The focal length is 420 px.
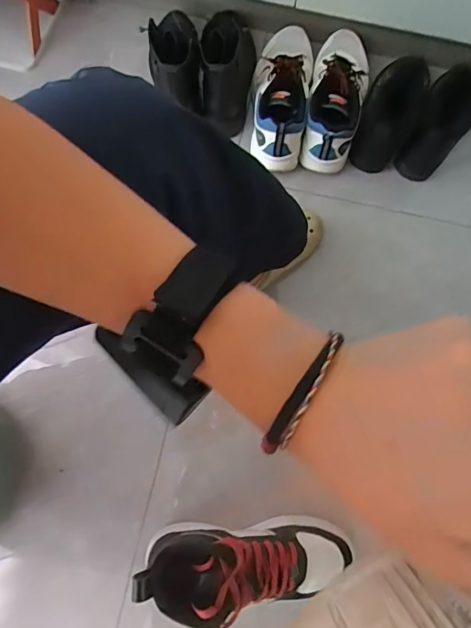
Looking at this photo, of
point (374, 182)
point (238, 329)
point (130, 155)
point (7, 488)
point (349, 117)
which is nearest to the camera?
point (238, 329)

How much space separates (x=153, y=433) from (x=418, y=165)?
68.7 cm

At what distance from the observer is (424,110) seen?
2.388 feet

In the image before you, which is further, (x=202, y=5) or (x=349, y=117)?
(x=202, y=5)

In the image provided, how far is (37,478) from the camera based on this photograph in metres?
0.668

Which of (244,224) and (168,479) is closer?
(244,224)

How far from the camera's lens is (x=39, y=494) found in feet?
2.182

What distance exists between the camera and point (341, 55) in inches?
31.37

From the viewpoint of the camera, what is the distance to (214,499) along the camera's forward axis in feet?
2.202

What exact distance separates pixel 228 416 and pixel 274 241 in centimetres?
33.8

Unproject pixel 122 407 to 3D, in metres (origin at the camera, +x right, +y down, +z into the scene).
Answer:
(-0.185, 0.152, 0.692)

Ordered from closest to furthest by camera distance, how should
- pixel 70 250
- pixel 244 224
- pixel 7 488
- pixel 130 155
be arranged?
pixel 70 250, pixel 130 155, pixel 244 224, pixel 7 488

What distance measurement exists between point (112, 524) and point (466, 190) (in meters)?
0.862

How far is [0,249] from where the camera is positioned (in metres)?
0.223

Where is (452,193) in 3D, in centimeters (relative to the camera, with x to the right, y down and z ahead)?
(41.2, -22.9, 80.2)

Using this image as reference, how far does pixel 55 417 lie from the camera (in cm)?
69.5

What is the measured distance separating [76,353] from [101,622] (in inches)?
16.30

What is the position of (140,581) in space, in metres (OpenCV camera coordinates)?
(-0.111, 0.315, 0.497)

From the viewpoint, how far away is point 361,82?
0.786 metres

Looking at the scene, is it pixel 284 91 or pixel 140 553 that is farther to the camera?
pixel 284 91

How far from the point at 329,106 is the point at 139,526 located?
776mm

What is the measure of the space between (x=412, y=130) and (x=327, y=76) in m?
0.179

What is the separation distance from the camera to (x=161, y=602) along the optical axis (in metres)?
0.500
